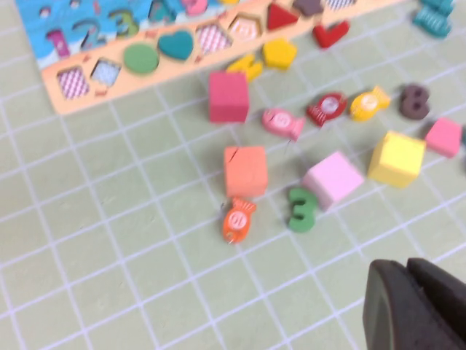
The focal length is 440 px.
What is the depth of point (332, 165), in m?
0.387
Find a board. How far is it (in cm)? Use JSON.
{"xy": [81, 39], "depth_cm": 46.9}
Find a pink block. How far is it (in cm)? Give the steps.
Position in the image: (332, 179)
Edge pixels: (314, 193), (351, 164)
Apparent size = sqrt((351 - 314)**2 + (193 - 164)**2) = 47 px
Real size ~ 4.0 cm
Depth = focal length * real size / apparent size = 440 * 4.0 / 47 = 37.4 cm
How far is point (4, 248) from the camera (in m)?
0.385
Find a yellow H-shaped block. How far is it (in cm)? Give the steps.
Position in the image: (245, 65)
Edge pixels: (239, 59), (252, 78)
Apparent size = sqrt((252 - 239)**2 + (78 - 59)**2) = 23 px
Real size ~ 2.4 cm
Depth = focal length * real size / apparent size = 440 * 2.4 / 23 = 45.9 cm
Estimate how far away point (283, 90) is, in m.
0.458
